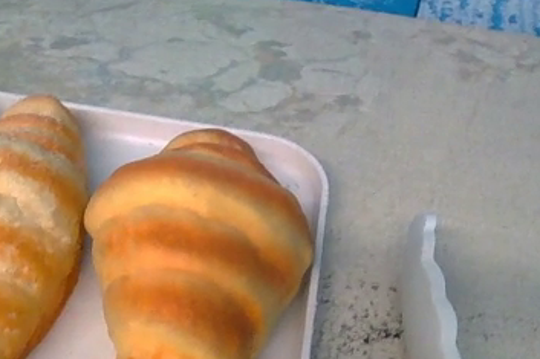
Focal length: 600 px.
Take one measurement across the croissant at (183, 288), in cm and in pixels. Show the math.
True span ≈ 7.0 cm
Edges: (91, 238), (270, 335)
Span in the image = √((270 − 91)² + (335 − 238)²) = 204 px
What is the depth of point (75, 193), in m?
0.219
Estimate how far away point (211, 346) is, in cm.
18.0
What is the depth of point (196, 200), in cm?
19.7
